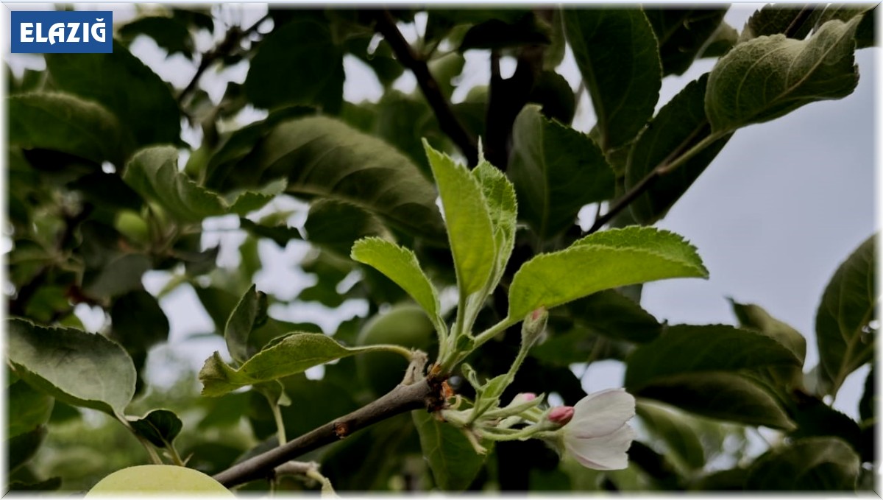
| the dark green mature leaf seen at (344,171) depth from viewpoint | 482 mm |
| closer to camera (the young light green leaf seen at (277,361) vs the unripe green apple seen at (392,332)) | the young light green leaf |
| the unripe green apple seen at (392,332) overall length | 38 mm |
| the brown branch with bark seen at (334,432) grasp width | 5 mm |
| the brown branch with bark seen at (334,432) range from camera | 344 mm |
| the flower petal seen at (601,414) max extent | 20 mm |
